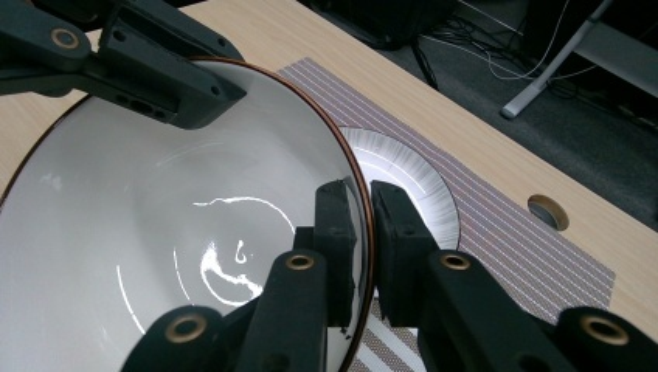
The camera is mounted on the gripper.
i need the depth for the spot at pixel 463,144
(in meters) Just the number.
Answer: 0.427
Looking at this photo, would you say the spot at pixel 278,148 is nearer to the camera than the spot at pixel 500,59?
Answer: yes
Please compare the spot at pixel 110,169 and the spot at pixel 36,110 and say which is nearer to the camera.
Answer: spot at pixel 110,169
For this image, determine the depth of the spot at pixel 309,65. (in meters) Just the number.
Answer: 0.461
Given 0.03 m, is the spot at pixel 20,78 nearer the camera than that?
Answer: no
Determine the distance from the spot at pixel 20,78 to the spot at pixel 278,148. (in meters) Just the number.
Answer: 0.068
